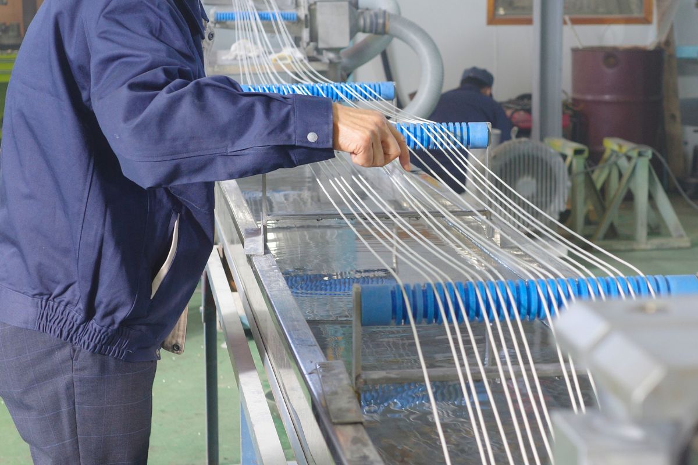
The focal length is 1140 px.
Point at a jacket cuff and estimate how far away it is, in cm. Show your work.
Pixel: (313, 121)
Edge pixels: (308, 95), (317, 147)
Span in the image = √((317 − 308)² + (147 − 95)²) = 53 px
Actual span ≈ 10.8 cm
Depth = focal length × actual span / span in the image = 1140 × 10.8 / 53 = 232.3 cm
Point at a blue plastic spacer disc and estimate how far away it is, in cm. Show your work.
Pixel: (398, 304)
Edge pixels: (397, 284), (398, 325)
Span in the image = √((398 − 397)² + (325 − 284)²) = 41 px
Actual span ≈ 8.3 cm
Depth = focal length × actual span / span in the image = 1140 × 8.3 / 41 = 230.8 cm
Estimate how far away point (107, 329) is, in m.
2.559
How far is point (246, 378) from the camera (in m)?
2.663
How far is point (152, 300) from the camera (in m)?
2.598
